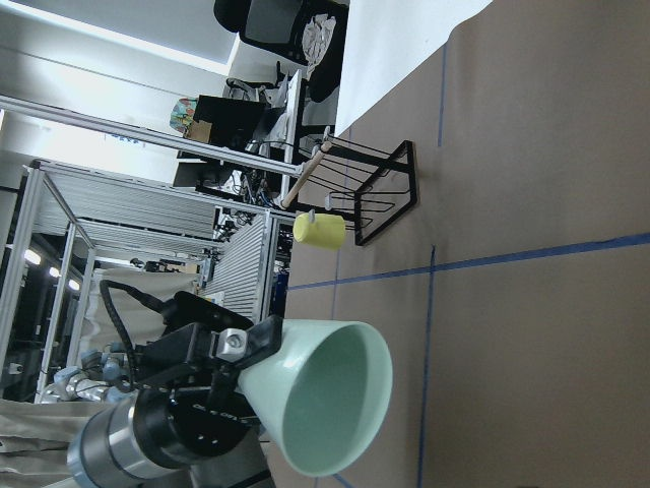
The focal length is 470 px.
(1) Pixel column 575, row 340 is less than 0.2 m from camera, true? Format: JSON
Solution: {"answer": false}
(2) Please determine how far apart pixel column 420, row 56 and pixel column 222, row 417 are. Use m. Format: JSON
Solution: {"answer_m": 1.005}
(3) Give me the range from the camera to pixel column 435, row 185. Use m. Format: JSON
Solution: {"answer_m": 0.775}
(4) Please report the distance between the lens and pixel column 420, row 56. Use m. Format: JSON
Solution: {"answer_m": 1.119}
